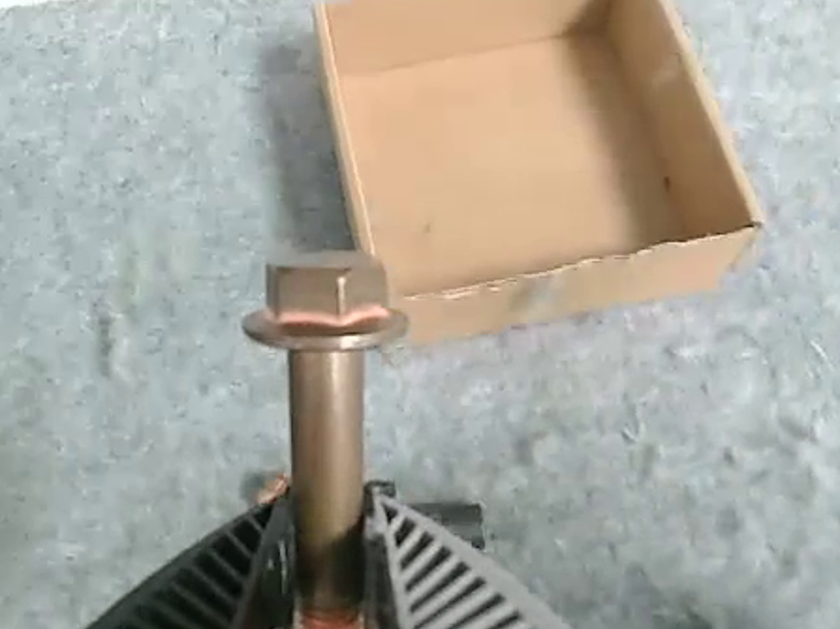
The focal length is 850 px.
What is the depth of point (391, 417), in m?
0.356
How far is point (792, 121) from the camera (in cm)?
39.7
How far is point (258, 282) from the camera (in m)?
0.384
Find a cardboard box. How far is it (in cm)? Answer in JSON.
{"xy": [542, 168], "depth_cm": 39.4}
